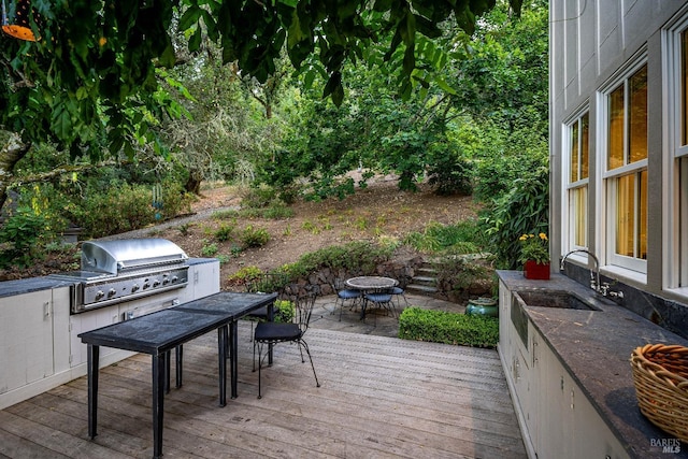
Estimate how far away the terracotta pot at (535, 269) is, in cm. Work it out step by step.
Opposite edges: (523, 270), (550, 270)
Actual size ≈ 26.8 cm
Apparent size = 550 − 523 = 27 px
Focal length ≈ 350 px
Depth = focal length × actual size ÷ apparent size = 350 × 26.8 ÷ 27 = 347.4 cm
